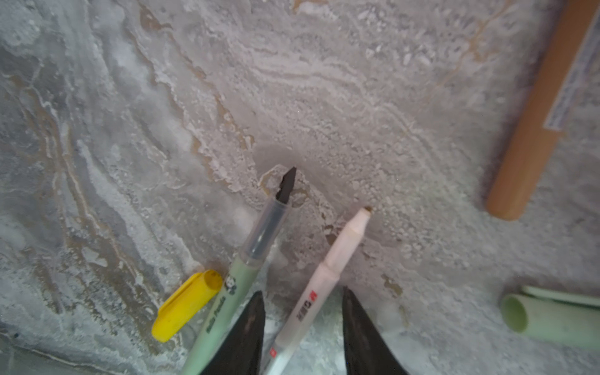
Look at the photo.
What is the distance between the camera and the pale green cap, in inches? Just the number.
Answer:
3.0
